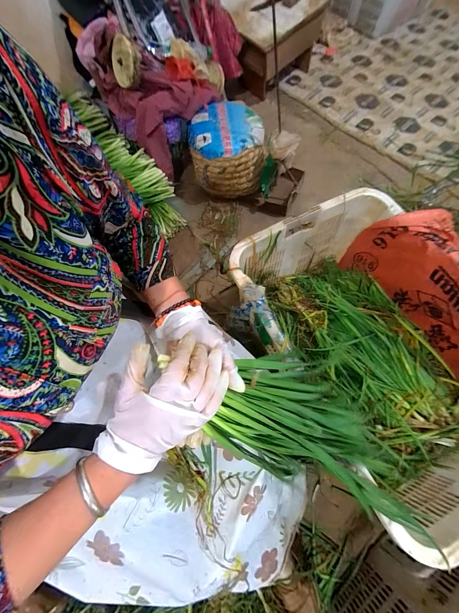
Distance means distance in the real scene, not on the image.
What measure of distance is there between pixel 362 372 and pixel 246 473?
0.422 m

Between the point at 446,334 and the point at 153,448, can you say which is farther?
the point at 446,334

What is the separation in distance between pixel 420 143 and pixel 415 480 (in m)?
1.577

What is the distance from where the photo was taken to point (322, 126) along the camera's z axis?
4.730ft

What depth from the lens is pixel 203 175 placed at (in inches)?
42.45

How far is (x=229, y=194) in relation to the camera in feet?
3.680

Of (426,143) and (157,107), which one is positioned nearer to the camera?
(157,107)

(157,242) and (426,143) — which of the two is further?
(426,143)

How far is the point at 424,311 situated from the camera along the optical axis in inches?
27.55

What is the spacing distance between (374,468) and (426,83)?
2310mm

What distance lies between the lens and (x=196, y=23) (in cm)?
110.8

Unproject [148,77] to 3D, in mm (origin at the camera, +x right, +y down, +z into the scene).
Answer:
(-305, -860, 931)

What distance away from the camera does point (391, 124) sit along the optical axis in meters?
1.372

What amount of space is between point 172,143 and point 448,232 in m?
1.004

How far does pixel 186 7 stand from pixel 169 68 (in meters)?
0.444

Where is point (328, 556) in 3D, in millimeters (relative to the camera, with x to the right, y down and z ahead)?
(266, 668, 665)

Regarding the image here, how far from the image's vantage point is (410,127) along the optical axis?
1355 mm

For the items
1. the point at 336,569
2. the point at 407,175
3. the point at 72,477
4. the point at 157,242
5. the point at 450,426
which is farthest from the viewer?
the point at 407,175

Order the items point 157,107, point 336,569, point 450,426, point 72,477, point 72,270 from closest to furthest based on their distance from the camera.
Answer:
1. point 72,270
2. point 72,477
3. point 450,426
4. point 336,569
5. point 157,107

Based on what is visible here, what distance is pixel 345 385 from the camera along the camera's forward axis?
26.48 inches

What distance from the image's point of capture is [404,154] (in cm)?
128.2

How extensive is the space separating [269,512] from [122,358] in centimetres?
43.6

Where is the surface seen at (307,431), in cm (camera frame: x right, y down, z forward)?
(11.4, 18.1, 35.9)
